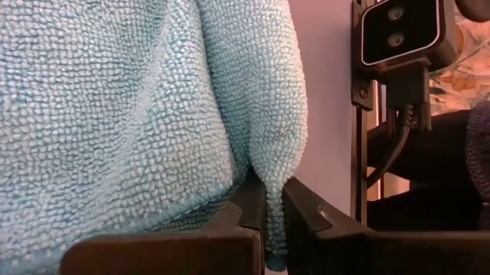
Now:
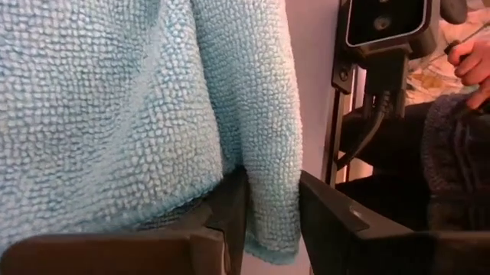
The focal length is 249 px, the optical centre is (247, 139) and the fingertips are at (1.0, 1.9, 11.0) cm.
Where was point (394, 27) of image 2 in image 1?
[409, 42]
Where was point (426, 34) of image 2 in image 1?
[444, 46]
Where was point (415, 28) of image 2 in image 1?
[430, 42]
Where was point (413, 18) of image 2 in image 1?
[427, 33]
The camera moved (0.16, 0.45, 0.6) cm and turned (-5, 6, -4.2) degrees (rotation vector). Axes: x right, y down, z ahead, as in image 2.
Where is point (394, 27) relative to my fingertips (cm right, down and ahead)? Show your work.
Match in image 1: (409, 42)
Lens distortion: small, but the shift is too small to rely on once the turn is undone
Depth ≈ 15.7 cm
Right of the camera ≈ 9.4 cm
Down from the camera ≈ -7.2 cm
Offset = (right, down, depth) − fingertips = (9.4, -7.2, 15.7) − (1.0, 1.9, 11.0) = (8.4, -9.1, 4.7) cm
If I closed now, would that point be between the fingertips? no
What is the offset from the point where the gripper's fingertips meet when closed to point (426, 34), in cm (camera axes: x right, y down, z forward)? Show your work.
Match in image 1: (444, 46)
Lens distortion: small, but the shift is too small to rely on once the turn is undone
Depth ≈ 14.9 cm
Right of the camera ≈ 10.9 cm
Down from the camera ≈ -6.4 cm
Offset = (right, down, depth) − fingertips = (10.9, -6.4, 14.9) − (1.0, 1.9, 11.0) = (9.9, -8.3, 3.9) cm
If I closed now, would that point be between the fingertips? no
